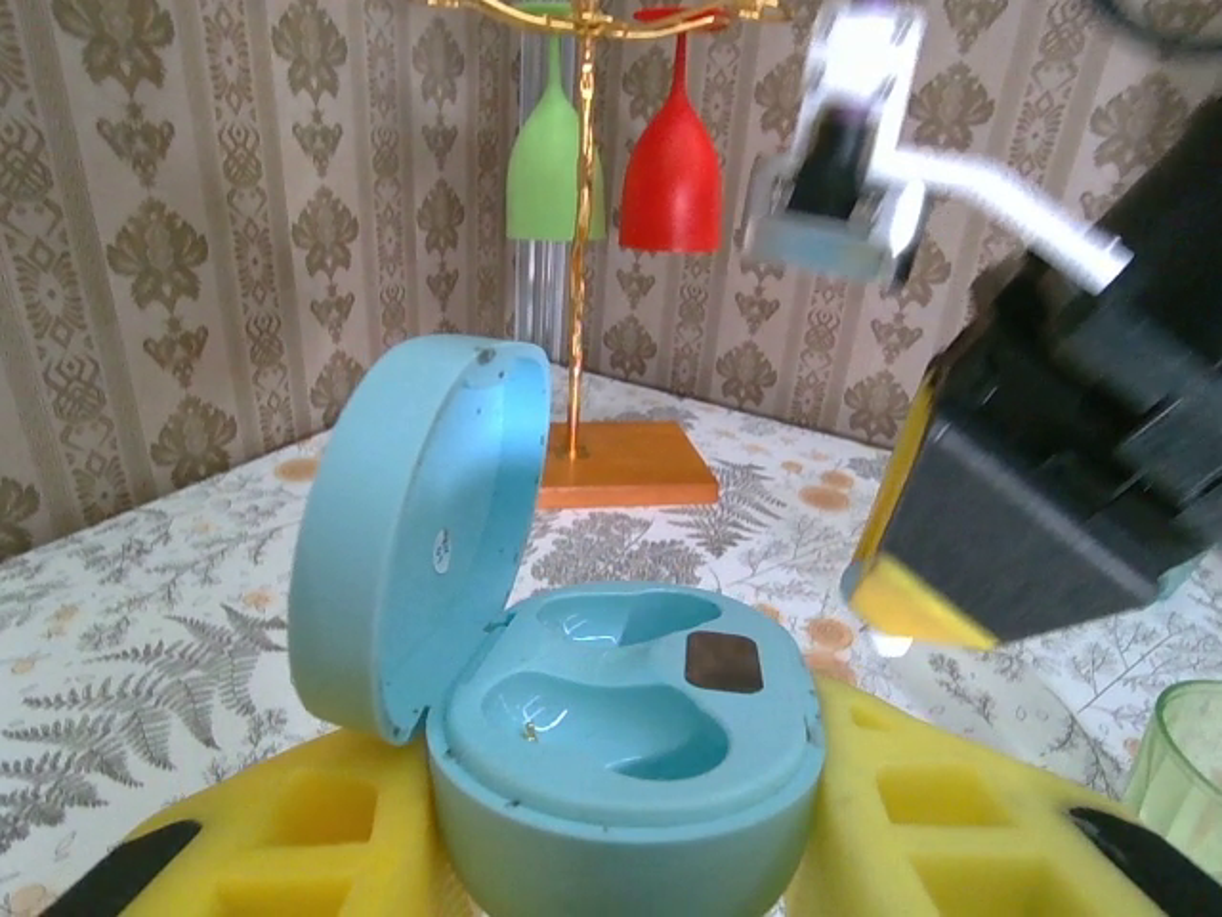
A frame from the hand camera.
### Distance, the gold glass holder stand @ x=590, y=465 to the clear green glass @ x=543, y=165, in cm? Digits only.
23.6

